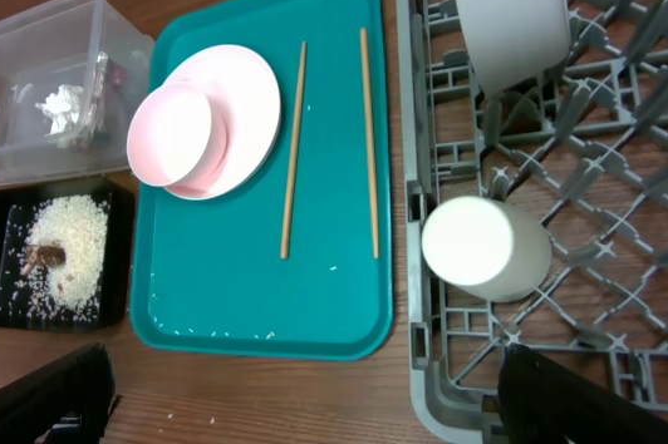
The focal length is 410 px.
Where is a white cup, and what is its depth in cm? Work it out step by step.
Position in the image: (515, 23)
Edges: (466, 46), (568, 25)
Size in pixels = sqrt((568 - 466)^2 + (46 - 25)^2) = 104 px
Physical size: about 5.5 cm
Depth = focal length * physical size / size in pixels = 410 * 5.5 / 104 = 21.7 cm
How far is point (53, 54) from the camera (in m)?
0.591
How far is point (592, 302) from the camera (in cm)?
30.4
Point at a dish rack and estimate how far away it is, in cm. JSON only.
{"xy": [581, 148], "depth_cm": 31.8}
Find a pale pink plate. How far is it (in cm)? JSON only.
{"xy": [225, 69], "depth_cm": 47.6}
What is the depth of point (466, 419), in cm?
25.0
